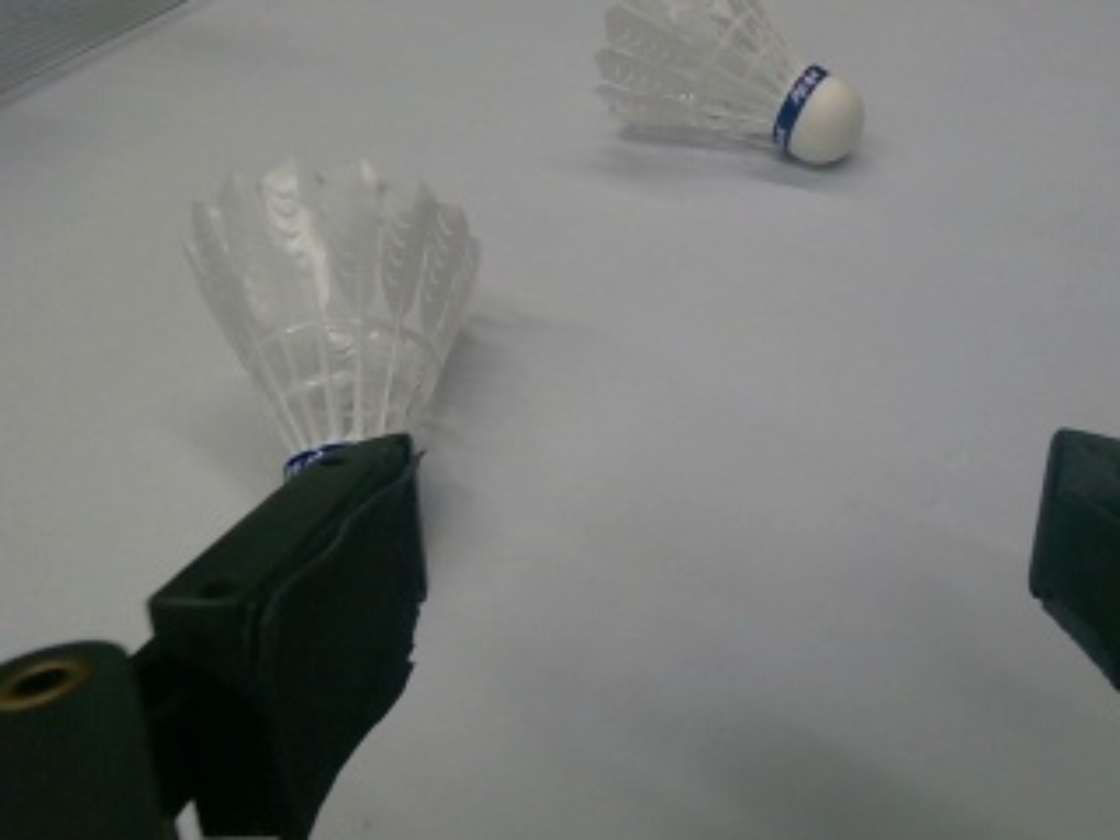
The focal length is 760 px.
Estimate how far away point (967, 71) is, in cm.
27.7
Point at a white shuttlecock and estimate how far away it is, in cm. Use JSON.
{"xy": [705, 71], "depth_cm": 23.0}
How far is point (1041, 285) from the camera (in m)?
0.200
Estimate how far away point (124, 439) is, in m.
0.189
